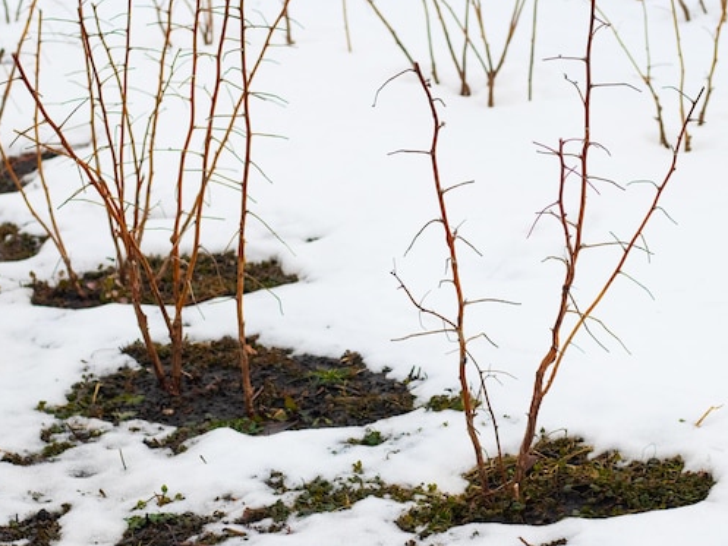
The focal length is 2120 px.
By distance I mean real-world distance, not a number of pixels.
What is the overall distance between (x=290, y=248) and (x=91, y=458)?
8.41 feet

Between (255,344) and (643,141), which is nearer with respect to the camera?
(255,344)

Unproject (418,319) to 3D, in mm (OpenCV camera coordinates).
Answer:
(185, 160, 7214)

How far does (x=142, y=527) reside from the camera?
5.44 meters

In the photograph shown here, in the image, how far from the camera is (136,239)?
295 inches

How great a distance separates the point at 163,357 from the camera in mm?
7205

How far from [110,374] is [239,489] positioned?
1388mm

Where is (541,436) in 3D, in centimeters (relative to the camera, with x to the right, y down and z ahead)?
(49, 45, 584)

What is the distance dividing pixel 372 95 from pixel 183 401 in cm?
445

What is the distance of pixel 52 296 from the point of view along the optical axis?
803 cm

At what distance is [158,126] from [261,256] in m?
2.11

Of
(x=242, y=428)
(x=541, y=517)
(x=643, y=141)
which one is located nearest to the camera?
(x=541, y=517)

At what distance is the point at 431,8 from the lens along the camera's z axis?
12.6 metres

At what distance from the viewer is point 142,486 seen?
18.9 ft

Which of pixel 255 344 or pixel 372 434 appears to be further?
pixel 255 344

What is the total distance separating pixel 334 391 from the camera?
21.8ft

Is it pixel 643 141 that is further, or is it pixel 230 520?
pixel 643 141

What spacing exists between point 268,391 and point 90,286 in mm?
1702

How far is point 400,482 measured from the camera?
18.5 ft

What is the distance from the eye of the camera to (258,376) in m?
6.86

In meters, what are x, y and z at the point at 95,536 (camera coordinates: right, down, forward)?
(-0.68, 0.67, 5.37)

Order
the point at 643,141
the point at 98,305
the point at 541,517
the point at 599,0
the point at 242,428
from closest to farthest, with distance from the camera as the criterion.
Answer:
1. the point at 541,517
2. the point at 242,428
3. the point at 98,305
4. the point at 643,141
5. the point at 599,0

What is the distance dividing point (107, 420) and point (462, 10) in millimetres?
6391
